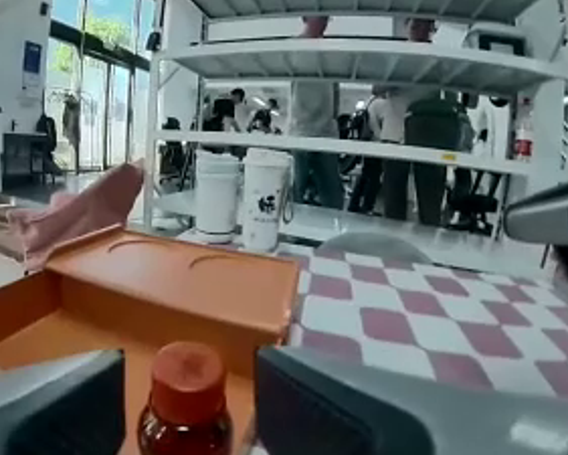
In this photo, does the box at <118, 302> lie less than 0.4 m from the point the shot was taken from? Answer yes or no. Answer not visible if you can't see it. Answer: yes
